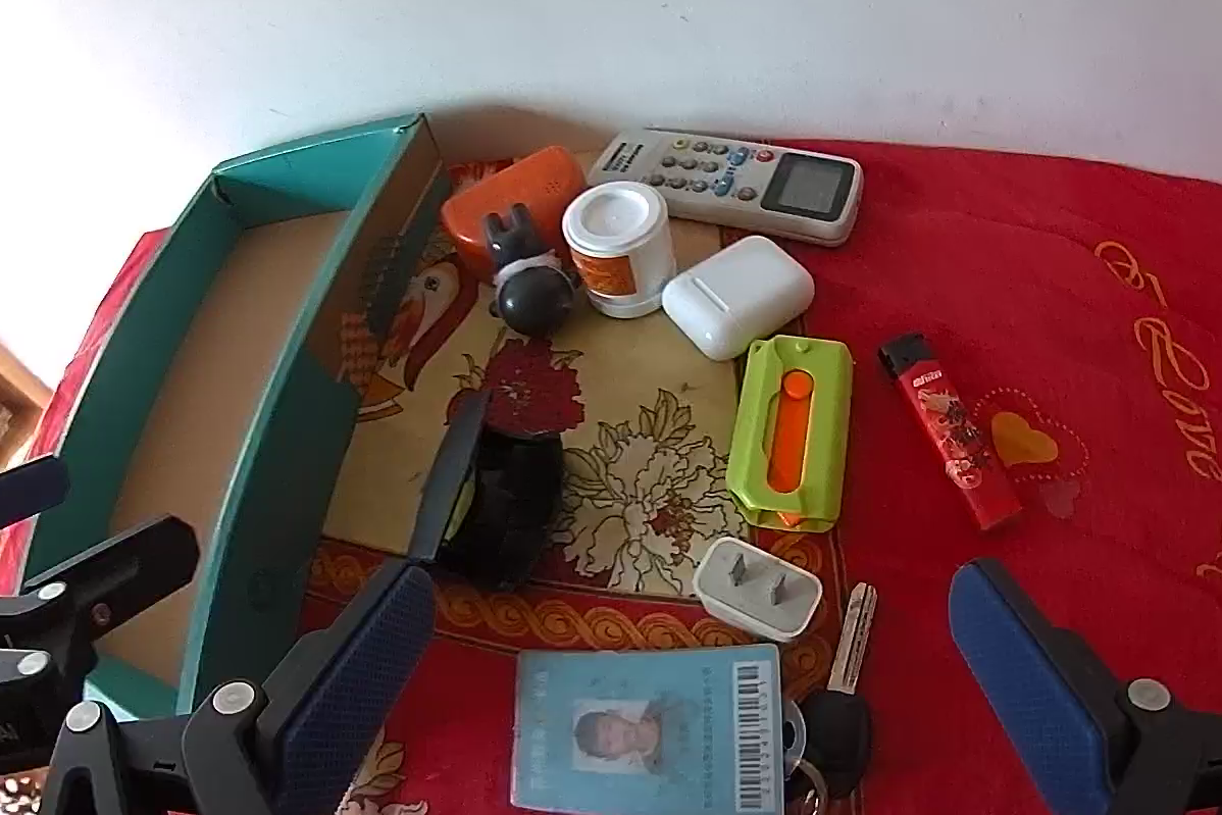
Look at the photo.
Please determine how far apart the small jar seen at (618, 247) and the remote seen at (729, 182) are.
Options: 18 cm | 9 cm | 39 cm | 83 cm
9 cm
Please determine how far apart the black case seen at (500, 502) and the grey toy seen at (530, 277) are.
Options: 5 cm | 9 cm
9 cm
Please determine how far apart the key seen at (843, 706) and the orange box seen at (512, 191) are.
Options: 12 cm | 25 cm
25 cm
Please determine how far apart the red lighter seen at (959, 448) and the blue ID card seen at (647, 732) are.
Options: 14 cm | 29 cm
14 cm
Please determine how far apart the white plug seen at (760, 590) and the white earbud case seen at (740, 293) are.
Options: 106 cm | 12 cm | 51 cm | 25 cm
12 cm
The white plug — real length?
Options: 14 cm | 4 cm | 7 cm
4 cm
How far back from the lens is the remote?
Options: 62 cm | 29 cm | 132 cm | 281 cm
29 cm
